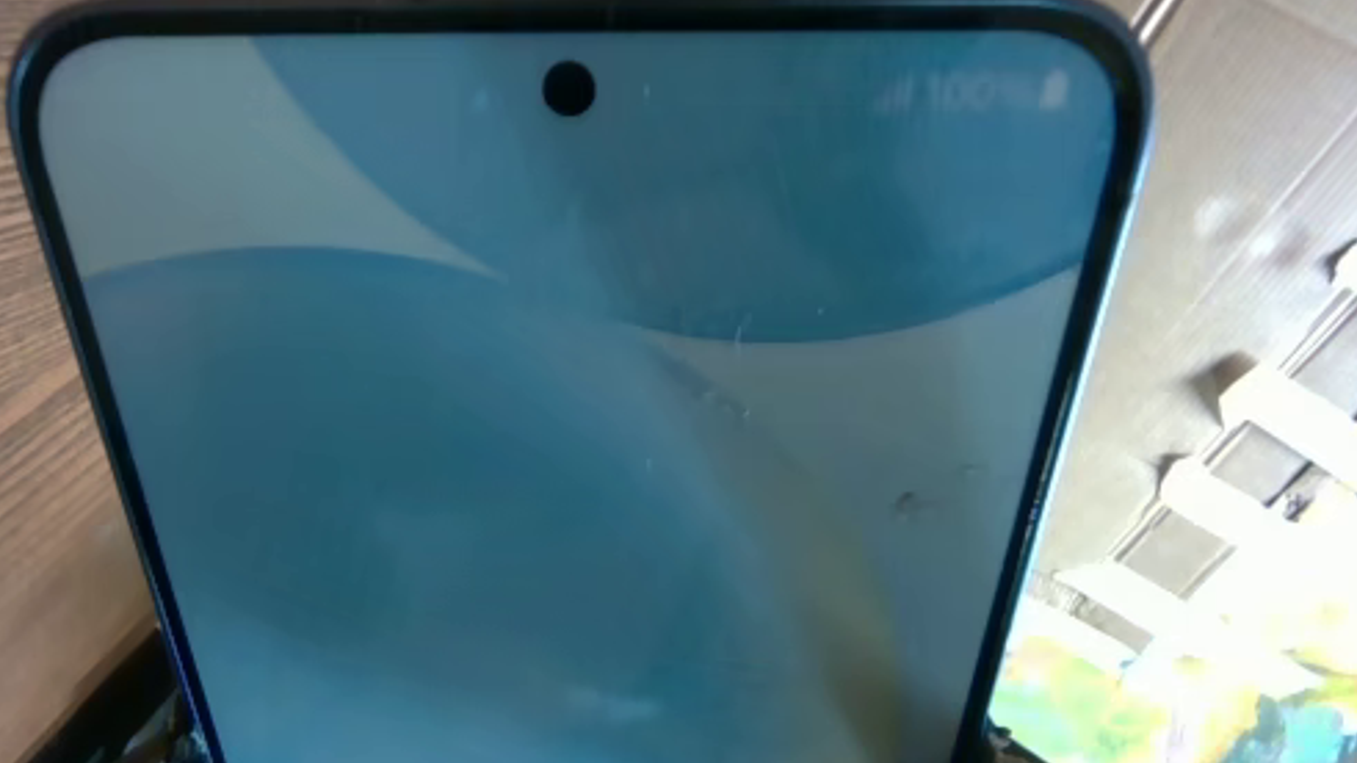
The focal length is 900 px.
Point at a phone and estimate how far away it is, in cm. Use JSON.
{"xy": [581, 286], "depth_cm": 6.4}
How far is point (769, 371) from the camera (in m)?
0.067
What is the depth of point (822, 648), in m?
0.079
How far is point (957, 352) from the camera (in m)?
0.066
